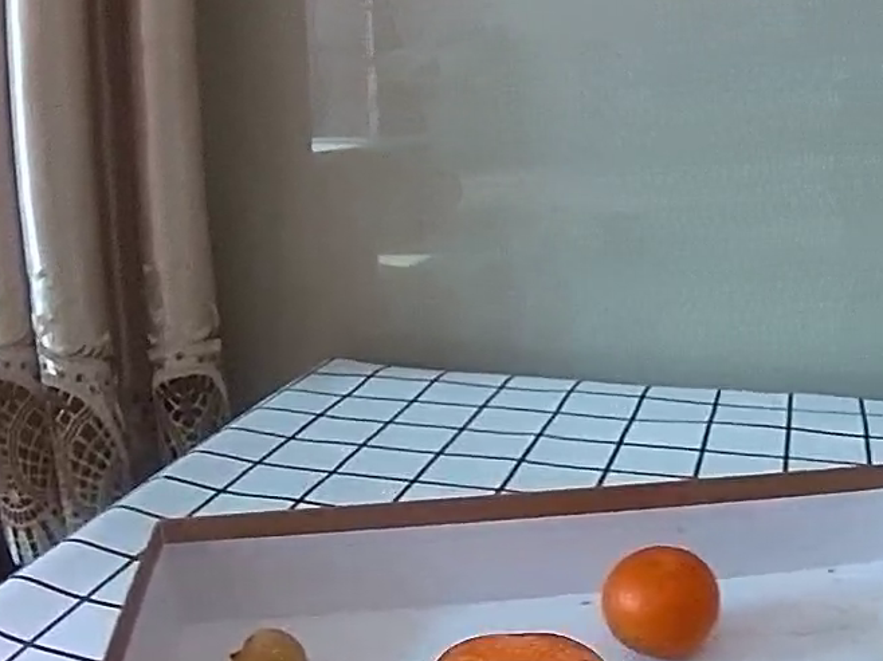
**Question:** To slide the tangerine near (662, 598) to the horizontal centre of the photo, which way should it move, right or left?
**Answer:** left

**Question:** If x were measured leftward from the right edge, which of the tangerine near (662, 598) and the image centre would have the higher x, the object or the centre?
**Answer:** the centre

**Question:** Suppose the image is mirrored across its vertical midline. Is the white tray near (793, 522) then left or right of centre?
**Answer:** left

